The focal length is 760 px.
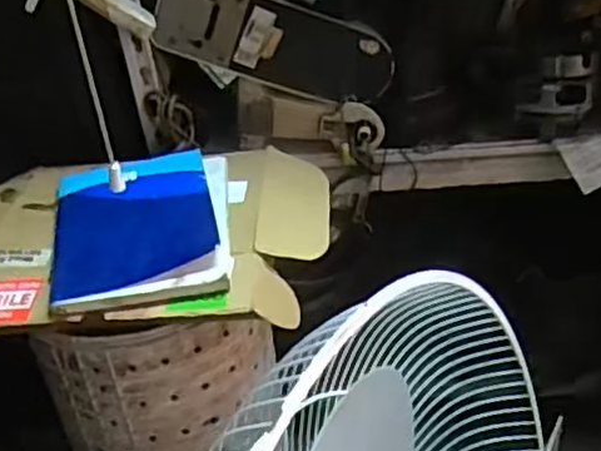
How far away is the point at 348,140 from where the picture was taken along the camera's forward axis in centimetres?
85.4

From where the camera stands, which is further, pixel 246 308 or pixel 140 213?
pixel 140 213

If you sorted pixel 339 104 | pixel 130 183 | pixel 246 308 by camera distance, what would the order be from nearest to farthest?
pixel 246 308
pixel 130 183
pixel 339 104

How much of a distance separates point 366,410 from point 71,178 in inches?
22.89

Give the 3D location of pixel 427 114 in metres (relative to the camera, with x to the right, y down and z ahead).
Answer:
(0.150, -0.131, 0.895)

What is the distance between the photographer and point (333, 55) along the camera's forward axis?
83.7 centimetres

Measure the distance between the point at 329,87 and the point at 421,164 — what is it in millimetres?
139

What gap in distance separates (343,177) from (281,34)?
17.5 cm

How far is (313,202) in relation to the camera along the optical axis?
2.461 ft

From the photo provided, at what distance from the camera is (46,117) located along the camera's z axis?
34.57 inches

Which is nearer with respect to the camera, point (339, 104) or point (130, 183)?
point (130, 183)

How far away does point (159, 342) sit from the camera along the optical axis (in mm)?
720

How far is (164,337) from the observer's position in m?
0.718

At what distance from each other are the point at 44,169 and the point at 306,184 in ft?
0.966

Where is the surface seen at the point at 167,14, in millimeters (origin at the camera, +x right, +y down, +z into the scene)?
(-141, -224, 807)

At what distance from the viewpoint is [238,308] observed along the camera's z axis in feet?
2.018

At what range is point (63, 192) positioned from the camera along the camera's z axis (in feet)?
2.548

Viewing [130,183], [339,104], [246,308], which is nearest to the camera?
[246,308]

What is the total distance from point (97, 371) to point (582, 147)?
1.864 ft

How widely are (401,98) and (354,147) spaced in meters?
0.079

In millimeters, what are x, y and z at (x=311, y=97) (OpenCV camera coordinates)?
(12, -146, 862)

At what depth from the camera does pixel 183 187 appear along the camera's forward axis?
29.65 inches

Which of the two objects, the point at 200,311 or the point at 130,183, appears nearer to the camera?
the point at 200,311
